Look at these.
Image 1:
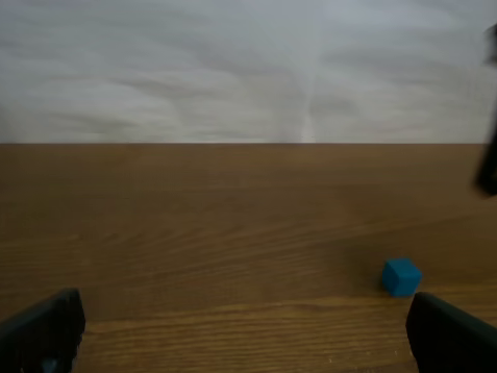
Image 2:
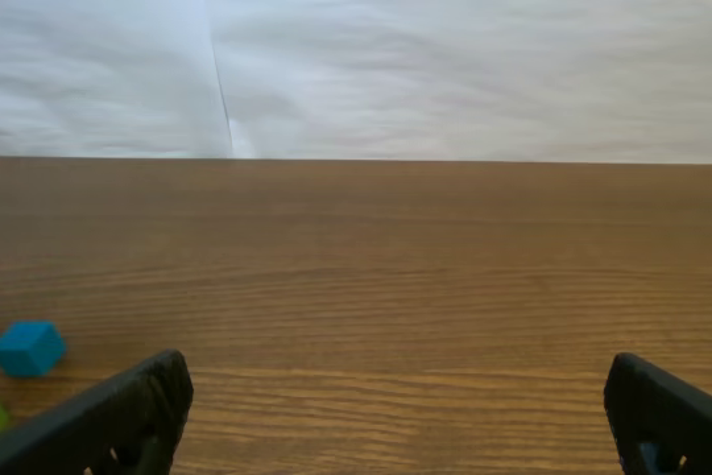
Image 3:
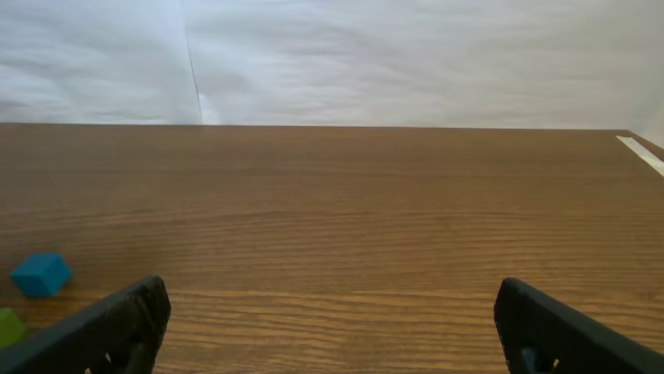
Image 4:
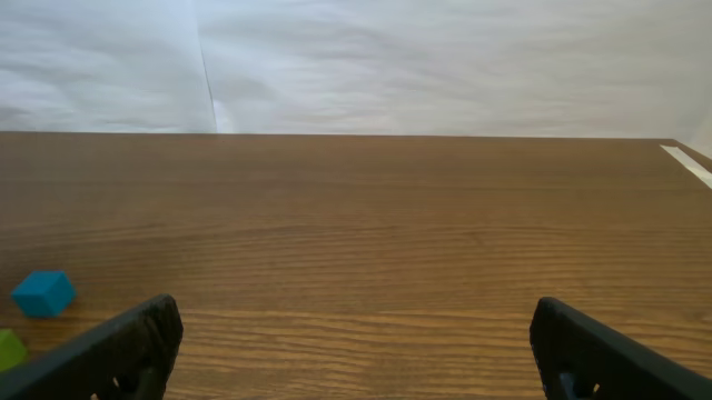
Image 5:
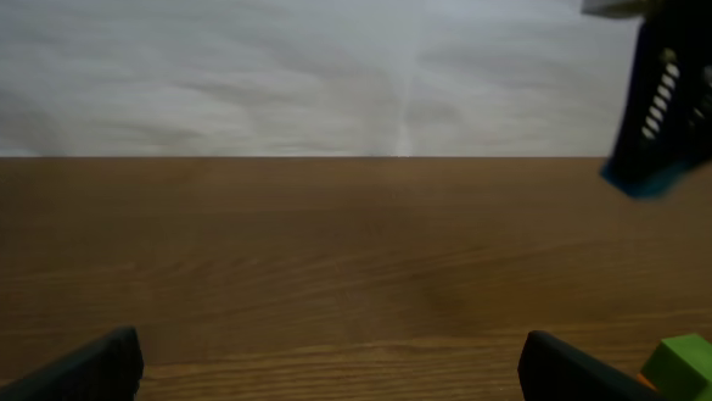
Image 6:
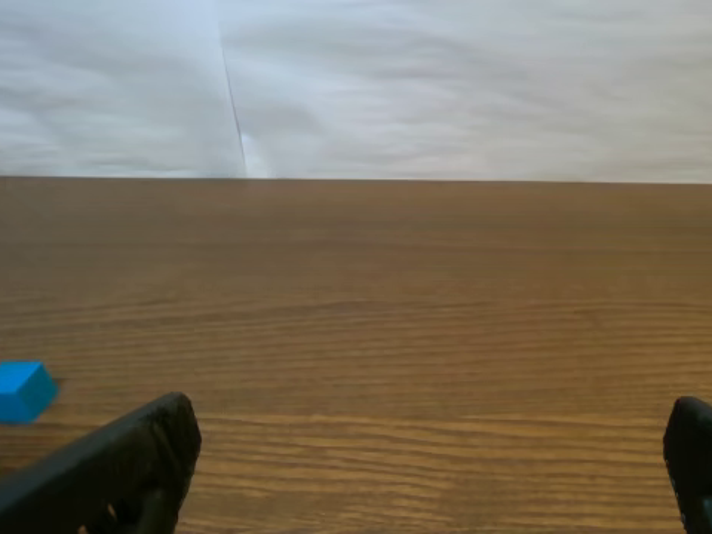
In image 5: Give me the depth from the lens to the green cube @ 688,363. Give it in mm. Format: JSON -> {"answer_mm": 214}
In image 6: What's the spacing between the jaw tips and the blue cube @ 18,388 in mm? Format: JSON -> {"answer_mm": 320}
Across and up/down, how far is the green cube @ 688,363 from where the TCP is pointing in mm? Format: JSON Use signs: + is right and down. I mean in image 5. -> {"right_mm": 192, "down_mm": 96}
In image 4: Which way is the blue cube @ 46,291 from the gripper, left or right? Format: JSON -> {"answer": "left"}
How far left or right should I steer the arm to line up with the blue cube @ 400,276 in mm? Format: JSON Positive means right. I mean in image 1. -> {"right_mm": 145}
